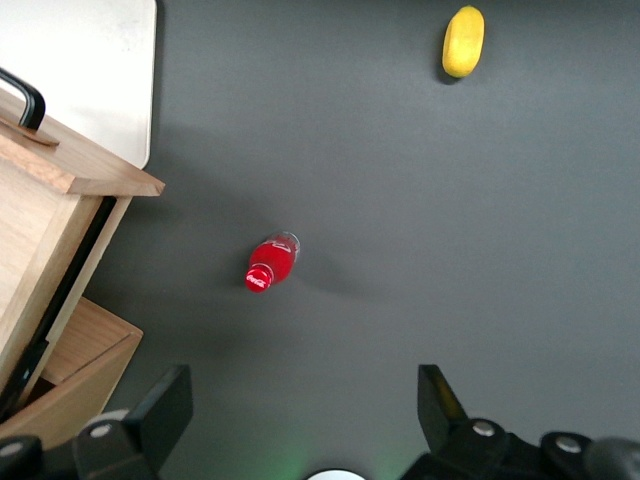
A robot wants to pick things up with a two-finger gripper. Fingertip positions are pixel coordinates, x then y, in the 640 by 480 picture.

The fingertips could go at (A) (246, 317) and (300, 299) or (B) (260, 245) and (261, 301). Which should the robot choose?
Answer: B

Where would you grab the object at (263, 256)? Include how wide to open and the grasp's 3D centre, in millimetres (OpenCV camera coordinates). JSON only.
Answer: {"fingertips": [[237, 255], [289, 287]], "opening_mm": 69, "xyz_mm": [-69, 35, 438]}

